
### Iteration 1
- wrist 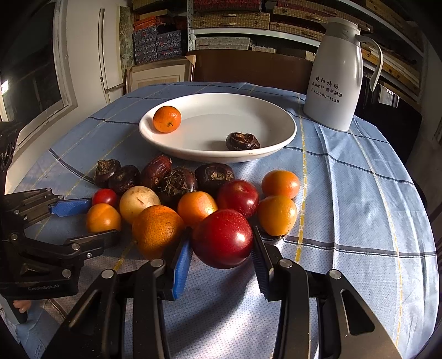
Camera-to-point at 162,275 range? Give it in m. 0.072 m
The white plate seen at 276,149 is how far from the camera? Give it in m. 0.188 m
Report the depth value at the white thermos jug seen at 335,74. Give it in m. 0.247 m

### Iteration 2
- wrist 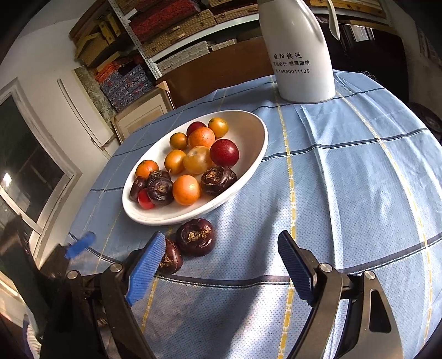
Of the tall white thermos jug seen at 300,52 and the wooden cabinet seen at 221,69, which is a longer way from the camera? the wooden cabinet
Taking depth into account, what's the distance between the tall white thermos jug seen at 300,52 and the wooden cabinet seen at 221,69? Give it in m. 0.881 m
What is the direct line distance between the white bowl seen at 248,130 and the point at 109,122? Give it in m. 1.545 m
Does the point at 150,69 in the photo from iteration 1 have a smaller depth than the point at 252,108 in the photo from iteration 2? no
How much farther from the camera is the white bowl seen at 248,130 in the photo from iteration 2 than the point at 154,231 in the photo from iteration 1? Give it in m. 0.156 m
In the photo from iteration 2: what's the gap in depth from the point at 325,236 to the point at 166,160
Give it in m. 0.124 m
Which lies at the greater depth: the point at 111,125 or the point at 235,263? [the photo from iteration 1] the point at 111,125
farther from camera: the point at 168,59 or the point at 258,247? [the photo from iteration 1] the point at 168,59
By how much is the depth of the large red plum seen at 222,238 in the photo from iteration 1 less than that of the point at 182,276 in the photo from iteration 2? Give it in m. 0.069 m
